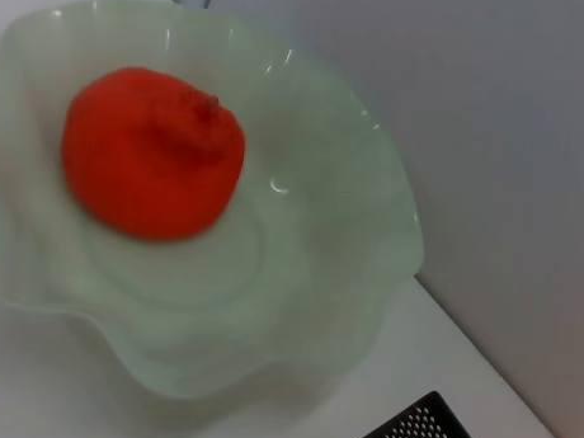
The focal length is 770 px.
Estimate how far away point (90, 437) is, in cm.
30.5
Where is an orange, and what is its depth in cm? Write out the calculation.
Location: (152, 168)
Edges: (67, 114), (231, 196)
Size in pixels = sqrt((231 - 67)^2 + (196 - 114)^2) = 183 px
Real size ≈ 8.4 cm
Distance = focal length * real size / size in pixels = 770 * 8.4 / 183 = 35.3 cm
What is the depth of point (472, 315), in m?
0.42
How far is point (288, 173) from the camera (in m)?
0.42
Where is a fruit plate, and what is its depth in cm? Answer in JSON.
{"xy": [323, 246], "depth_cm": 39.8}
